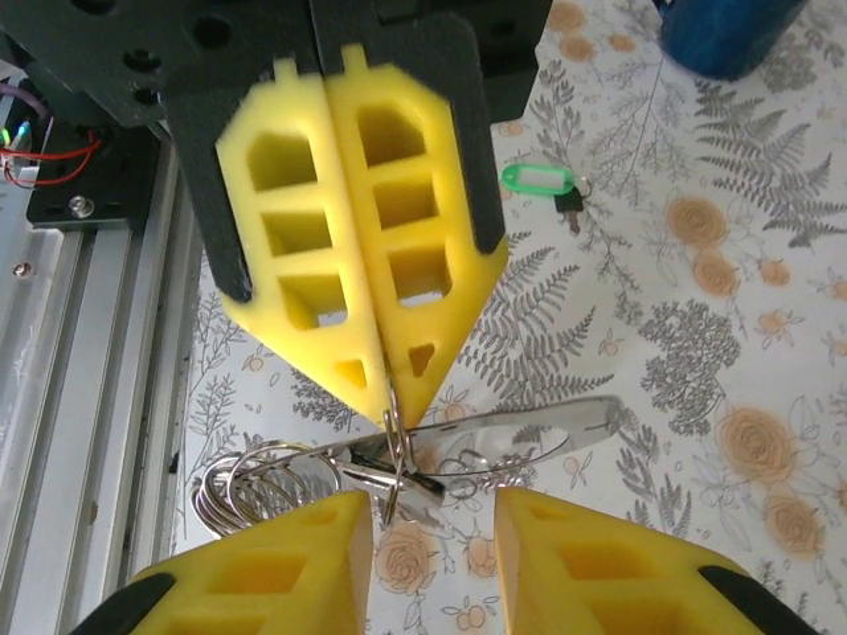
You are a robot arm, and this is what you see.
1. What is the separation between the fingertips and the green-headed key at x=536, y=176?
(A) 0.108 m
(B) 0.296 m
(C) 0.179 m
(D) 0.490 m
B
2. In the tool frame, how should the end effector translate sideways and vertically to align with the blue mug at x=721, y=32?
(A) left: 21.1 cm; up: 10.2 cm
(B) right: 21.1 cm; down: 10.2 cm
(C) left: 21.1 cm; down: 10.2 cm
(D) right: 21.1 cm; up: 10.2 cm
D
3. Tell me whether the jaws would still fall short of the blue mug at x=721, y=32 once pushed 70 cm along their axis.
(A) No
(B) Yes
A
